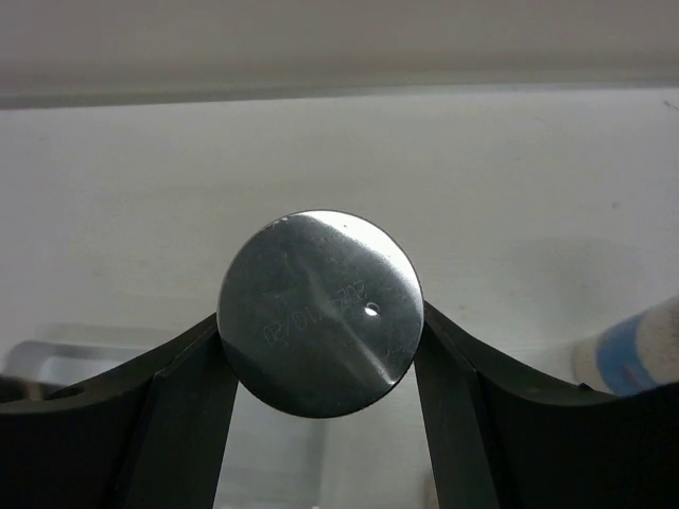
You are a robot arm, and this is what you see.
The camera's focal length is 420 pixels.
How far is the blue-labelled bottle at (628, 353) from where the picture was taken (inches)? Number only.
10.0
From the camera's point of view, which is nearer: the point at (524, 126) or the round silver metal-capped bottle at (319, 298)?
round silver metal-capped bottle at (319, 298)
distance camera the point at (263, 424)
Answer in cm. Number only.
33.0
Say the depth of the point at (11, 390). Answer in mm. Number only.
275
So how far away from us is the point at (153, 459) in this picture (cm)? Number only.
7.7
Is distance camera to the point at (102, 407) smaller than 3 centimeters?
Nope.
